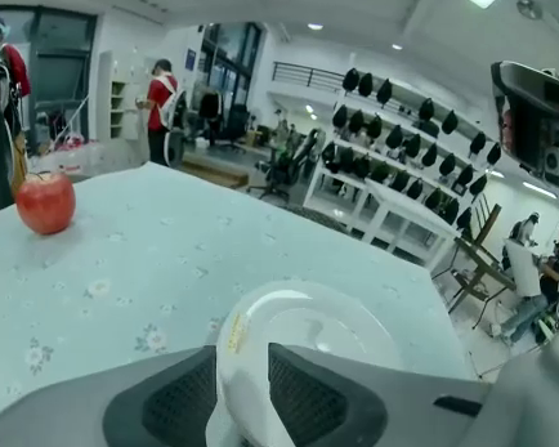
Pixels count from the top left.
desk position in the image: (141,267)
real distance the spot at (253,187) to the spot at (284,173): 59.6 cm.
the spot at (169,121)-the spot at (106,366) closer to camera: The spot at (106,366).
